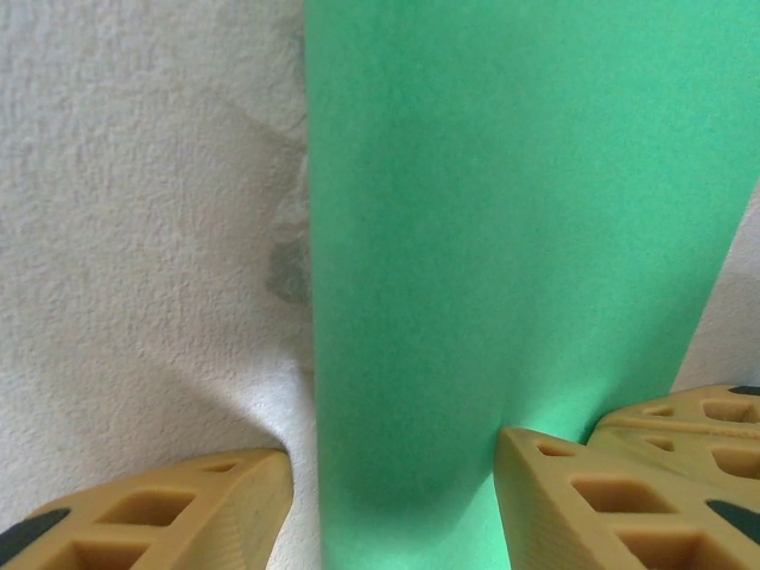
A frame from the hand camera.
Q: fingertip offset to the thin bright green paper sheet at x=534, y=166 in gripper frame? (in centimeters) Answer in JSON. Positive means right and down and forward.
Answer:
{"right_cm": 2.4, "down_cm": -5.6, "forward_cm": 0.5}
